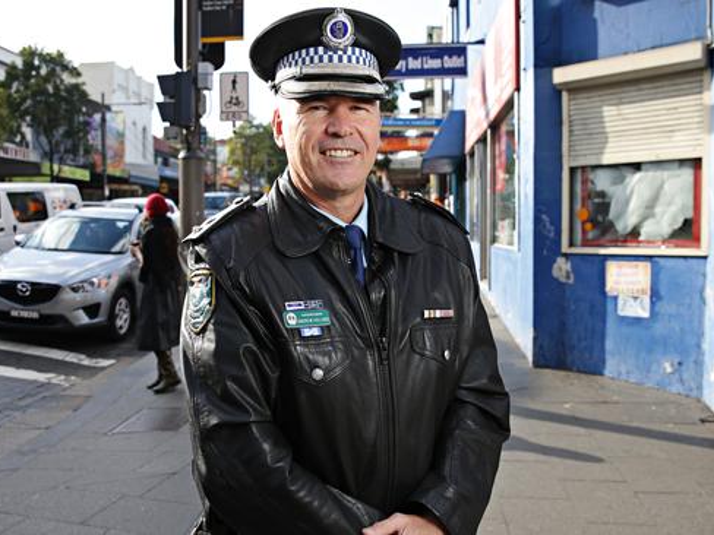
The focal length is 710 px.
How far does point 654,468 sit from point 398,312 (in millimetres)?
3249

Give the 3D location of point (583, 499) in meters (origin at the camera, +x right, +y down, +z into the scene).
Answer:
(1.24, 1.27, 3.85)

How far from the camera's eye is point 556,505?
379 centimetres

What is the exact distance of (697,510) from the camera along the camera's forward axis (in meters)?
3.68

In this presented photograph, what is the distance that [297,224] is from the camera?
1.78 meters

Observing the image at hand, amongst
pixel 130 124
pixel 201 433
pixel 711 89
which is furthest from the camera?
pixel 130 124

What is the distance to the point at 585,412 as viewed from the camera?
5.39 m

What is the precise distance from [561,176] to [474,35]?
5874 mm

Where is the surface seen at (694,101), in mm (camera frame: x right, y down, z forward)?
(2701, -1330, 5593)

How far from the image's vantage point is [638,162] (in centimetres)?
615

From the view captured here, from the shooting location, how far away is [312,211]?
1797mm

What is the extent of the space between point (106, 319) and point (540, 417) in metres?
5.76

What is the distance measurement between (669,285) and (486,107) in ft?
15.8

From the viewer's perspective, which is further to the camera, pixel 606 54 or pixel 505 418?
pixel 606 54

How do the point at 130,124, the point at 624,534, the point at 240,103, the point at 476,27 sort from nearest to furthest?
the point at 624,534
the point at 240,103
the point at 476,27
the point at 130,124

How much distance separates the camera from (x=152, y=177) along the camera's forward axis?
52294 millimetres

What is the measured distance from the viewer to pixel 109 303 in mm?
8887

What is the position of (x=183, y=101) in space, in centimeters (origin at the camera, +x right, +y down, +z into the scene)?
(-179, -172, 732)

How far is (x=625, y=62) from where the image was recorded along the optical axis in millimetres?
5837

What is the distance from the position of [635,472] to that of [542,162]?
320 cm

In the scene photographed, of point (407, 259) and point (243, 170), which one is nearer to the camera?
point (407, 259)

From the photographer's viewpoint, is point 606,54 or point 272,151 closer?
point 606,54

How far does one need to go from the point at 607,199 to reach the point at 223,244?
5.38 m
